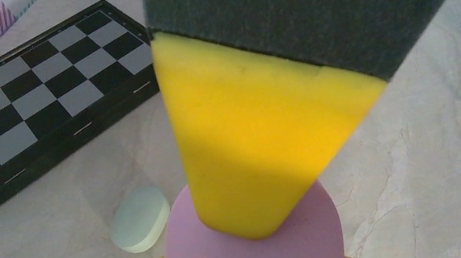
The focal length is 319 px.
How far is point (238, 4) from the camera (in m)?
0.039
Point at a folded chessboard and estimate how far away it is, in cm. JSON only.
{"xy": [56, 82], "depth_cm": 36.7}
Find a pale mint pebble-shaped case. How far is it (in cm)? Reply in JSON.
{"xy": [141, 220], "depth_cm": 27.3}
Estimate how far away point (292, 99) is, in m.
0.043
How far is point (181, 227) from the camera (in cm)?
7.0
